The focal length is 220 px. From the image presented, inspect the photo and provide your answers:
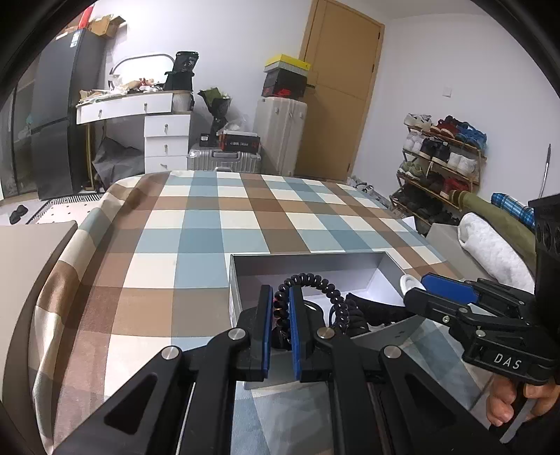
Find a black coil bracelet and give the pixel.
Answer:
(315, 284)

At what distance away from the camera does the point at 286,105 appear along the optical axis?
4.341 feet

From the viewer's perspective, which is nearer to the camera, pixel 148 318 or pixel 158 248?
pixel 148 318

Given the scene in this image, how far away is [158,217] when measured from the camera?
325mm

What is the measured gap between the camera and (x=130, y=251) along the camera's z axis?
0.242 meters

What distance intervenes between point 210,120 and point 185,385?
1995 millimetres

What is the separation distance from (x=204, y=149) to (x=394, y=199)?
4.875 feet

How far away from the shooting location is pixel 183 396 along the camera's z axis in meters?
0.054

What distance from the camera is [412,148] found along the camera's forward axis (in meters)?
1.279

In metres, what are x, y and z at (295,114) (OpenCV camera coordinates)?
(0.110, -0.908, 1.380)

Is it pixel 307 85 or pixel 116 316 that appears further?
pixel 307 85

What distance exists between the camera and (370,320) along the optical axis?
0.186 meters

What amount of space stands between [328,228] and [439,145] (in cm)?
130.7

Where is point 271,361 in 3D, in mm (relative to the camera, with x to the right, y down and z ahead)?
(-6, 75, 117)

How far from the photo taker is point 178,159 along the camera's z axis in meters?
1.377

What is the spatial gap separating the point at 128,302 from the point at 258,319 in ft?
0.586

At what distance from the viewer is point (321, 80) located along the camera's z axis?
167.6 cm

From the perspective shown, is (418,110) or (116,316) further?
(418,110)
